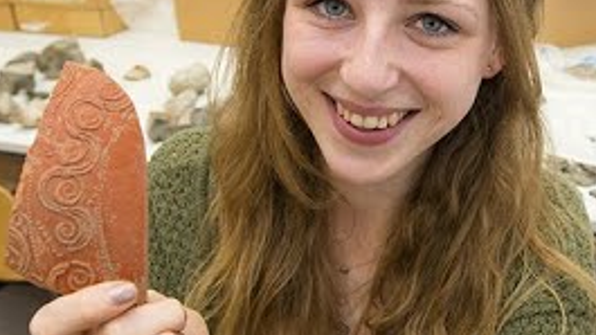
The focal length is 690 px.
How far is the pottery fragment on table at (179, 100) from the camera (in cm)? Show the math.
Edge pixels: (202, 63), (156, 144)
Real size ≈ 24.9 cm
Apparent size = √((202 - 156)² + (144 - 63)²) = 93 px
Distance = focal length × real size / apparent size = 690 × 24.9 / 93 = 184.7 cm
